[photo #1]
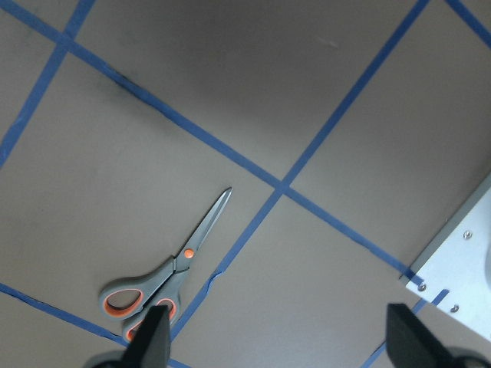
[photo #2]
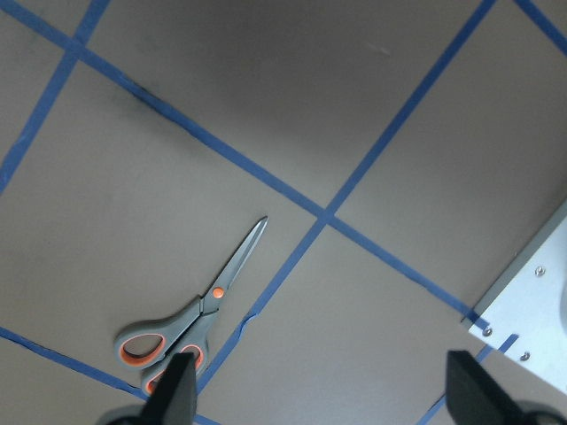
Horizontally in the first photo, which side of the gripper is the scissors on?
left
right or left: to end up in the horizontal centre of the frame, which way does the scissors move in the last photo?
right
